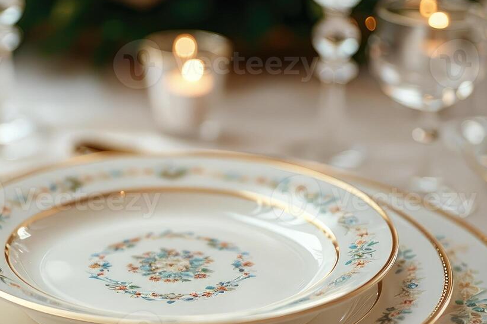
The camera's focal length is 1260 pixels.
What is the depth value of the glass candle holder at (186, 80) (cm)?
84.1 centimeters.
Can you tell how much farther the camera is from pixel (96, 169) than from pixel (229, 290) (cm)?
9.3 centimeters.
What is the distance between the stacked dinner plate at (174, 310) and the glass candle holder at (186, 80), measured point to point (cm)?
32.0 centimeters.
